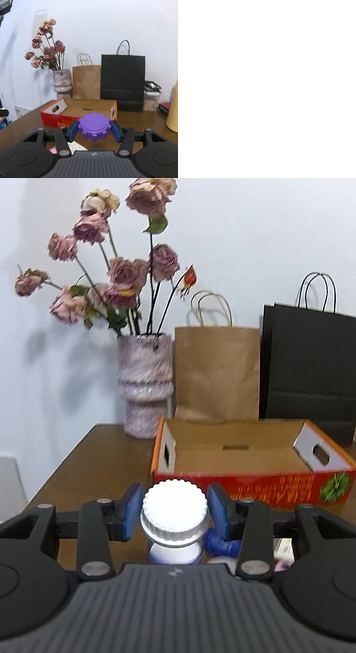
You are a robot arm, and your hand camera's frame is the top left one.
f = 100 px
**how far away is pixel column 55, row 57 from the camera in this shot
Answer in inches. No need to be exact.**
Approximately 26 inches.

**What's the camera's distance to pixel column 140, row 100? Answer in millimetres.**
515 millimetres from the camera.

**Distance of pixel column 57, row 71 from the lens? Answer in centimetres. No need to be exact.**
Roughly 63 centimetres.

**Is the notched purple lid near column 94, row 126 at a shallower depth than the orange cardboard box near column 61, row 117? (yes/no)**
Yes.

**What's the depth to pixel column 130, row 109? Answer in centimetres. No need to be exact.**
It's about 54 centimetres away.

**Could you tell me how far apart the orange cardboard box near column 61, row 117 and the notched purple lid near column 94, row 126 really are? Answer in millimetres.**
Somewhere around 282 millimetres.

